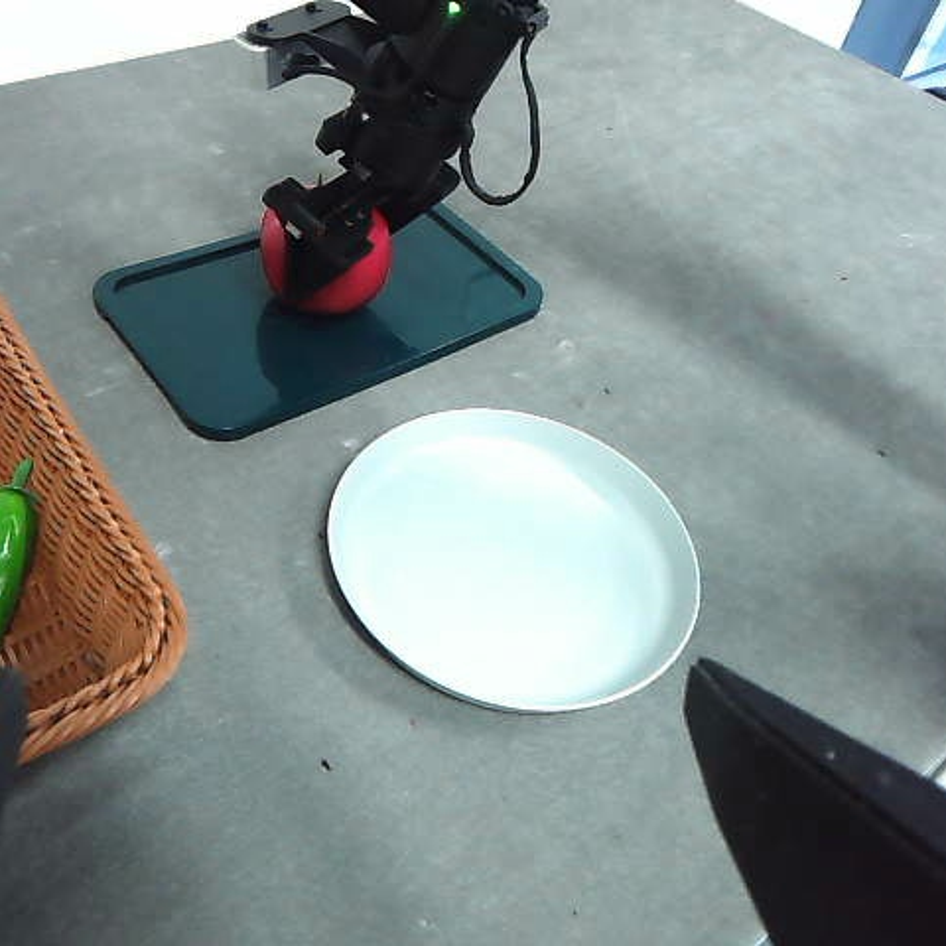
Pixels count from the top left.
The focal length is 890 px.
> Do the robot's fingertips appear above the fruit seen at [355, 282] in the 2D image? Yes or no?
No
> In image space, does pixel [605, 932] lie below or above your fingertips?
Below
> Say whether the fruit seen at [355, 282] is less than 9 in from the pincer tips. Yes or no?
No
